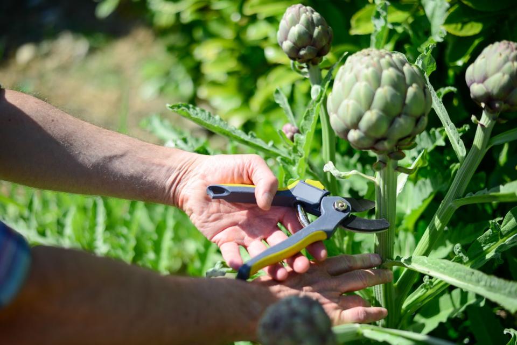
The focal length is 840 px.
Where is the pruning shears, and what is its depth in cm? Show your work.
Pixel: (303, 205)
Opposite edges: (211, 197), (385, 220)
Apparent span = √((385 - 211)² + (220 - 197)²) = 176 px
Physical span ≈ 20.5 cm
Distance from the camera = focal length × physical span / apparent span = 840 × 20.5 / 176 = 97.8 cm
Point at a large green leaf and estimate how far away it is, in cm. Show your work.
Pixel: (225, 128)
Opposite edges: (167, 104), (290, 159)
Apparent span = √((290 - 167)² + (159 - 104)²) = 135 px
Physical span ≈ 17.9 cm
Distance from the camera = focal length × physical span / apparent span = 840 × 17.9 / 135 = 111.4 cm
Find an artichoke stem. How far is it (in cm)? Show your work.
Pixel: (448, 201)
Opposite edges: (398, 305), (495, 113)
Apparent span = √((495 - 398)² + (305 - 113)²) = 215 px
Physical span ≈ 24.7 cm
Distance from the camera = focal length × physical span / apparent span = 840 × 24.7 / 215 = 96.5 cm
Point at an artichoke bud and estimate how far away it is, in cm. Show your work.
Pixel: (378, 101)
Opposite edges: (361, 50), (397, 150)
Apparent span = √((397 - 361)² + (150 - 50)²) = 106 px
Physical span ≈ 10.7 cm
Distance from the camera = focal length × physical span / apparent span = 840 × 10.7 / 106 = 84.8 cm
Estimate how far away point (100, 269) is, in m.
0.856
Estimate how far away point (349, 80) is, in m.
0.850
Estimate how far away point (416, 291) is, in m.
1.038
